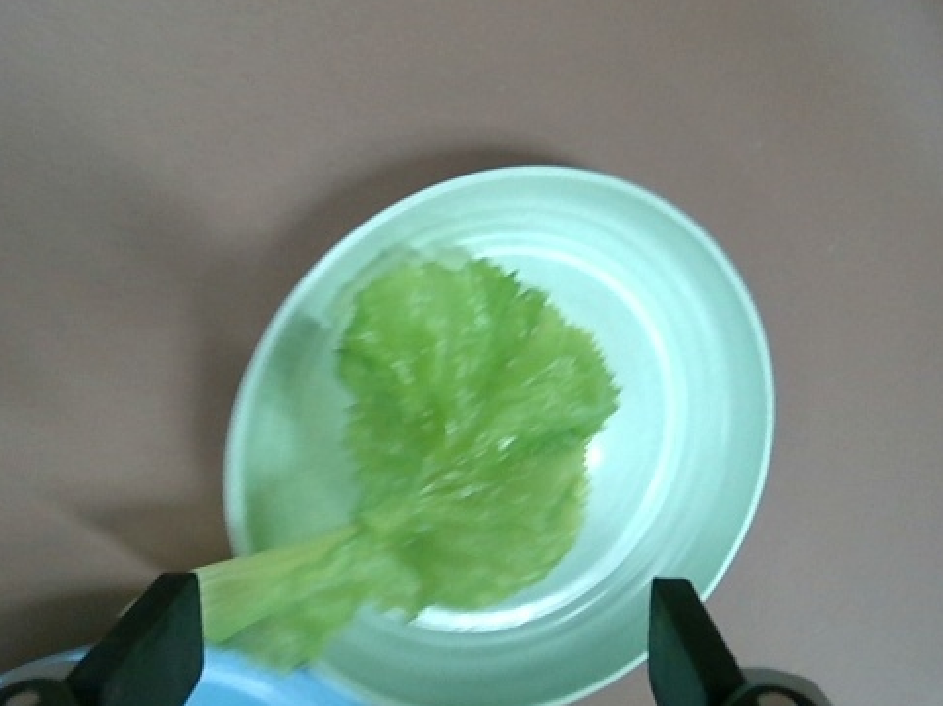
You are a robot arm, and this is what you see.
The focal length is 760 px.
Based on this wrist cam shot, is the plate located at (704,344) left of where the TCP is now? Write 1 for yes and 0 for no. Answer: 0
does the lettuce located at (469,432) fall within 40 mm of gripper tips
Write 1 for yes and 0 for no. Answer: 0
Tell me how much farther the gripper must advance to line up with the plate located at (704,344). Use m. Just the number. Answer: 0.117
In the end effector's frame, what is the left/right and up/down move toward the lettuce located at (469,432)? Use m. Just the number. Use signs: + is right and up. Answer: (0.009, 0.023)
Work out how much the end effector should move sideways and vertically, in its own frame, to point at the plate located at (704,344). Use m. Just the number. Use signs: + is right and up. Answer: (0.095, 0.048)
